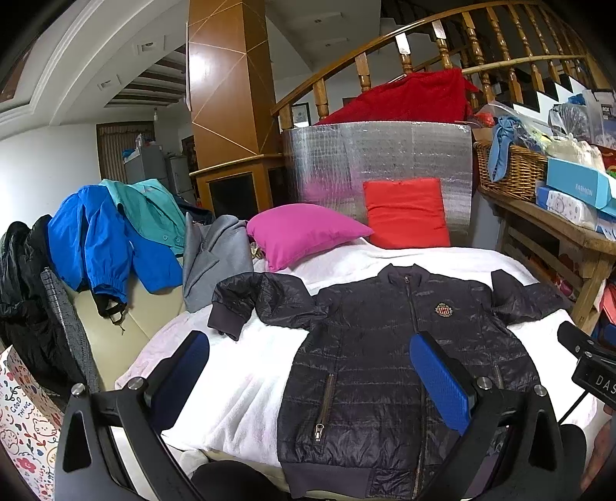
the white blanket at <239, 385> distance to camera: 42.7 centimetres
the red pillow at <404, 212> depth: 103.8 centimetres
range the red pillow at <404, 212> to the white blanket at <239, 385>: 99.0 centimetres
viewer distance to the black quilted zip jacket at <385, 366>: 40.4 centimetres
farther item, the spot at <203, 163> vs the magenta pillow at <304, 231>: the spot at <203, 163>
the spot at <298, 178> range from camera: 123.6 centimetres
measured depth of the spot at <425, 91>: 87.1 centimetres
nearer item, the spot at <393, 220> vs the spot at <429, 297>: the spot at <429, 297>
